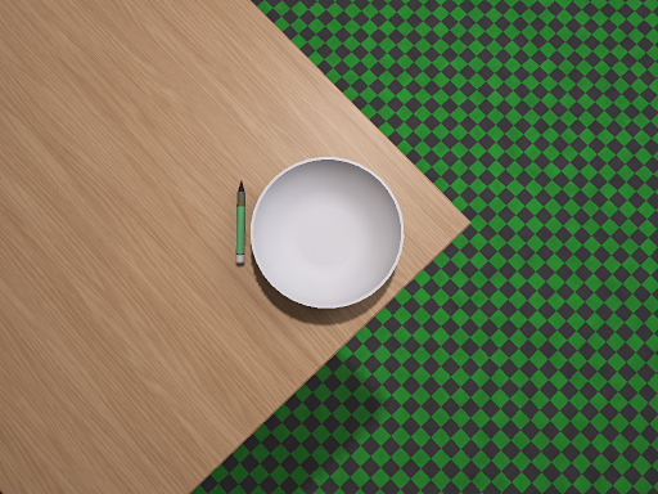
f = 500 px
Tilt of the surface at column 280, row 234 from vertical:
59°
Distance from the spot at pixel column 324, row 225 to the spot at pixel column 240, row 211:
0.095m
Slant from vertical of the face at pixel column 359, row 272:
57°
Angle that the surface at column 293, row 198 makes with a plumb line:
55°
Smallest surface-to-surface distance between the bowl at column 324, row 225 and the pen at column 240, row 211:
0.026m
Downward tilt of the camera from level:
82°
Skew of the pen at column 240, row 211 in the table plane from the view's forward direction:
2°
